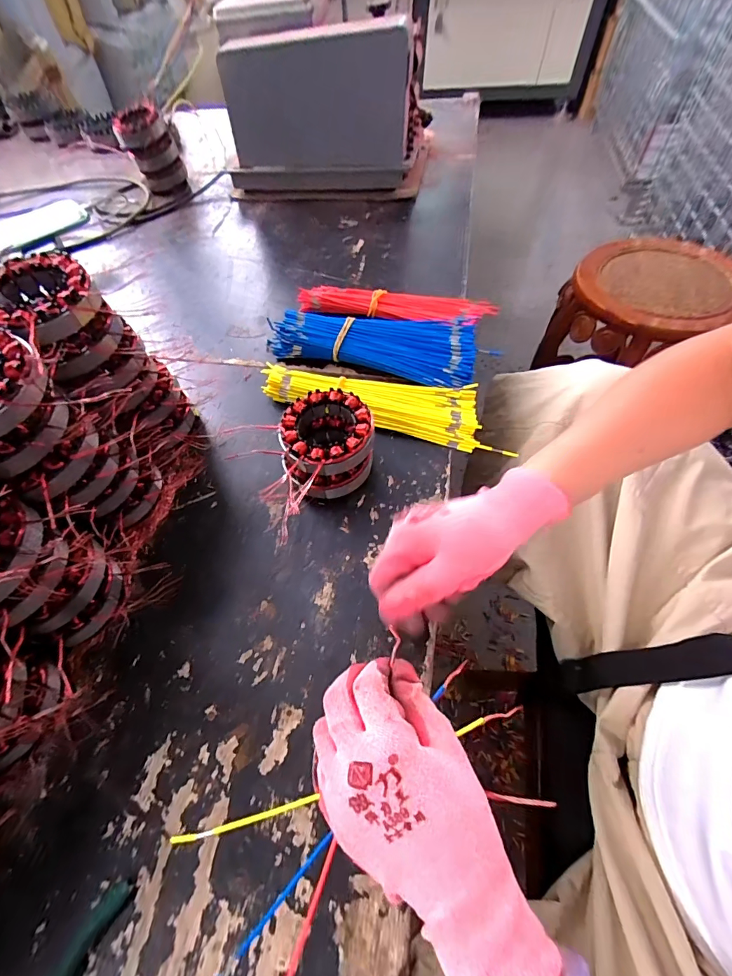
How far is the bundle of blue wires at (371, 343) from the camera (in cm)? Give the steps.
Opposite edges: (267, 342), (476, 355)
Actual size ≈ 25.6 cm
Size in pixels = √((476 - 267)² + (355 - 342)²) = 209 px
Focal length ≈ 410 px
Depth = focal length × actual size / size in pixels = 410 × 25.6 / 209 = 50.2 cm
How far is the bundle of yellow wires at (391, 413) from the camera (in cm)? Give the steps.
Opposite edges: (263, 370), (516, 455)
Actual size ≈ 29.9 cm
Size in pixels = √((516 - 263)² + (455 - 370)²) = 267 px
Depth = focal length × actual size / size in pixels = 410 × 29.9 / 267 = 45.9 cm
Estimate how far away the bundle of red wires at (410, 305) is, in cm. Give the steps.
Opposite edges: (297, 297), (495, 314)
Actual size ≈ 26.5 cm
Size in pixels = √((495 - 297)² + (314 - 297)²) = 199 px
Depth = focal length × actual size / size in pixels = 410 × 26.5 / 199 = 54.6 cm
